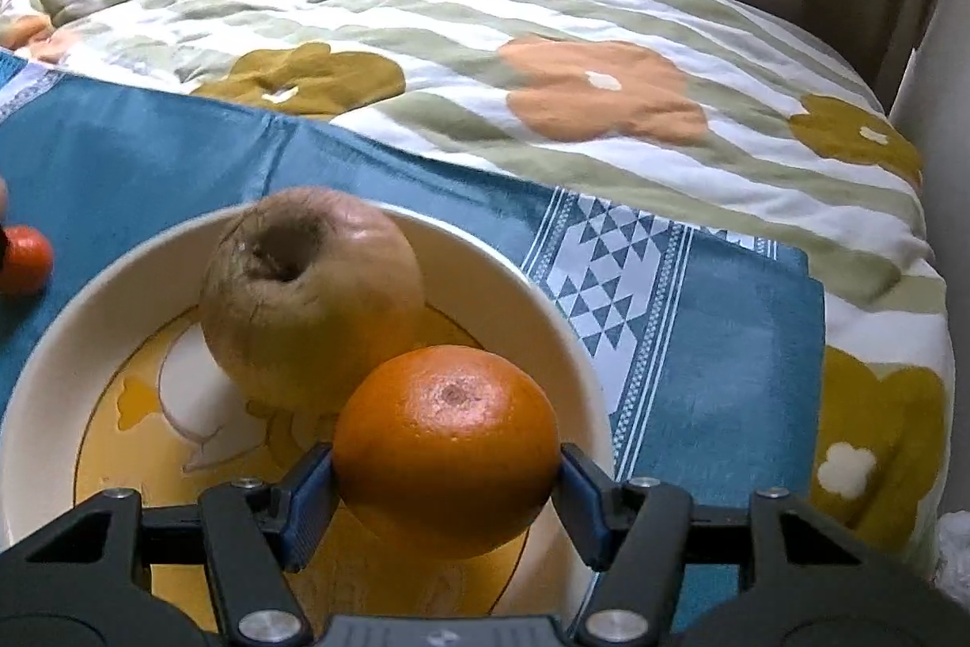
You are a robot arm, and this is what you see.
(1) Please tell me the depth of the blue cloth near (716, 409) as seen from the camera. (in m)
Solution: 0.209 metres
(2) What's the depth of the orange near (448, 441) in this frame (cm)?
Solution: 11.8 centimetres
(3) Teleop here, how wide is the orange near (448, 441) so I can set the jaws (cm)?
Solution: 5.0 centimetres
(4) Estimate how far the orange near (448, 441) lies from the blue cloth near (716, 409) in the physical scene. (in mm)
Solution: 139 millimetres
